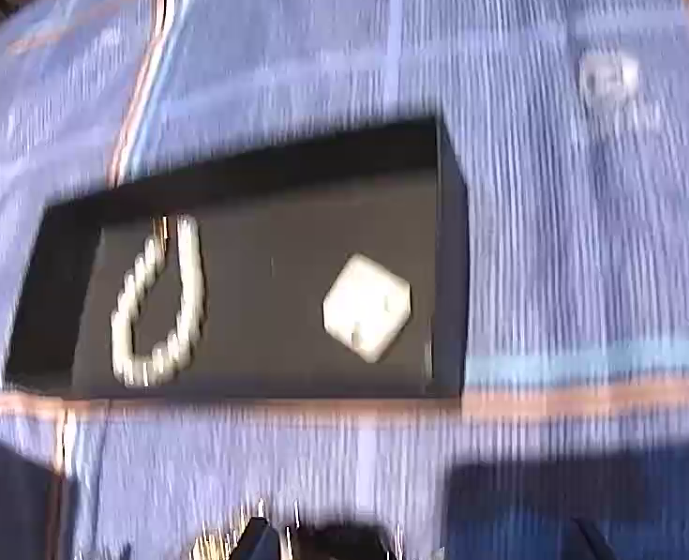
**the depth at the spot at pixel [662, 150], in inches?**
It's roughly 7.3in from the lens.

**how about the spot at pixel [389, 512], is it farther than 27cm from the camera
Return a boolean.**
False

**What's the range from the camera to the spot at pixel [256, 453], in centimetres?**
It's roughly 21.1cm from the lens.

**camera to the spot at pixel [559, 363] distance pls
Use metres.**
0.183m, roughly.

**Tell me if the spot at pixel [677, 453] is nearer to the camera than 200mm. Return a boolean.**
True

